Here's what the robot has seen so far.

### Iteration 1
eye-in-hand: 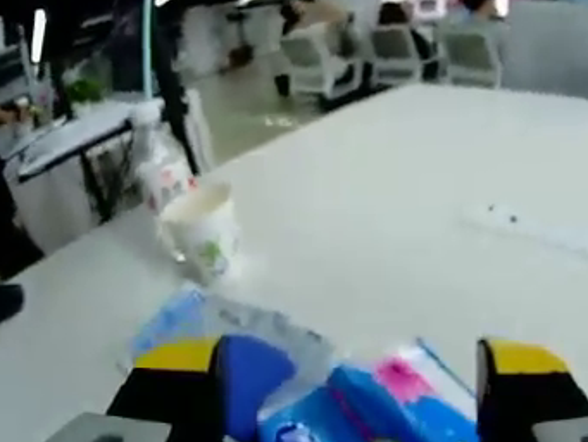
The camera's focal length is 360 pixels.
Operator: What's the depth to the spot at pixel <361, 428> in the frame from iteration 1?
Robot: The camera sees the spot at pixel <361, 428> in the frame from iteration 1 at a depth of 0.148 m.

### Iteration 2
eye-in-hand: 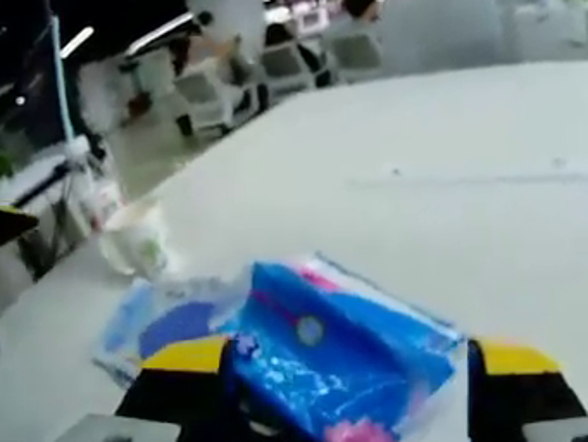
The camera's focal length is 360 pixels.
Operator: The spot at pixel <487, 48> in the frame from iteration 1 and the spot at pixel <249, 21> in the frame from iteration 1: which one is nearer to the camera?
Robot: Comparing the spot at pixel <487, 48> in the frame from iteration 1 and the spot at pixel <249, 21> in the frame from iteration 1, the smaller distance from the camera belongs to the spot at pixel <487, 48> in the frame from iteration 1.
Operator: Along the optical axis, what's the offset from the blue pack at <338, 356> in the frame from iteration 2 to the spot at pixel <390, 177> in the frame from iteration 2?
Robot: With the blue pack at <338, 356> in the frame from iteration 2 set to zero depth, the spot at pixel <390, 177> in the frame from iteration 2 sits at 0.245 m.

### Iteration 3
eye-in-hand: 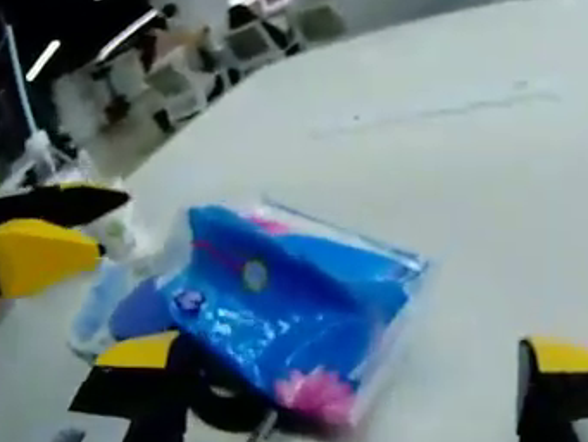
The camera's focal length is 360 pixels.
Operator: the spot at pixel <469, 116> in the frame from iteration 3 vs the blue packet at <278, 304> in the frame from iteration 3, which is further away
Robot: Ranking the spot at pixel <469, 116> in the frame from iteration 3 and the blue packet at <278, 304> in the frame from iteration 3 by depth, the farther comes out as the spot at pixel <469, 116> in the frame from iteration 3.
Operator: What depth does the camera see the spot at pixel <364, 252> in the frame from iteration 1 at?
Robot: The spot at pixel <364, 252> in the frame from iteration 1 sits 0.352 m from the camera.
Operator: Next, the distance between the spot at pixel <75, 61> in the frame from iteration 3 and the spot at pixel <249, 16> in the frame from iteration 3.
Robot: The spot at pixel <75, 61> in the frame from iteration 3 and the spot at pixel <249, 16> in the frame from iteration 3 sit about 3.706 m from each other.
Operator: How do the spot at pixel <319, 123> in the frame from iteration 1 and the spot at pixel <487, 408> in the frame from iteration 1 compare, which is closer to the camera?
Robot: Between the spot at pixel <319, 123> in the frame from iteration 1 and the spot at pixel <487, 408> in the frame from iteration 1, the one that comes first in depth is the spot at pixel <487, 408> in the frame from iteration 1.
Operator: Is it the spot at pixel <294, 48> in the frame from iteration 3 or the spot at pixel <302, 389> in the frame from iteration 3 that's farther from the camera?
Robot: Ranking the spot at pixel <294, 48> in the frame from iteration 3 and the spot at pixel <302, 389> in the frame from iteration 3 by depth, the farther comes out as the spot at pixel <294, 48> in the frame from iteration 3.
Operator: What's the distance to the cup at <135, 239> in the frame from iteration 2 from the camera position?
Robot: Looking through the camera, the cup at <135, 239> in the frame from iteration 2 is about 0.363 m away.
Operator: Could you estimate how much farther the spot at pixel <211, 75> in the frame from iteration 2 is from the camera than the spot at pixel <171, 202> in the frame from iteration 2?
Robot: Depth-wise, the spot at pixel <211, 75> in the frame from iteration 2 exceeds the spot at pixel <171, 202> in the frame from iteration 2 by 2.003 m.
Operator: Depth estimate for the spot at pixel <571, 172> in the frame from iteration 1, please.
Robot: The spot at pixel <571, 172> in the frame from iteration 1 sits 0.375 m from the camera.
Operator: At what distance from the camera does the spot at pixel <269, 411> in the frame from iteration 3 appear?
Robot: Measured from the camera, the spot at pixel <269, 411> in the frame from iteration 3 is 0.158 m away.
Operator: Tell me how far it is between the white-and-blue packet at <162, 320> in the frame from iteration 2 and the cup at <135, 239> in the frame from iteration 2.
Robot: The direct distance between the white-and-blue packet at <162, 320> in the frame from iteration 2 and the cup at <135, 239> in the frame from iteration 2 works out to 0.098 m.
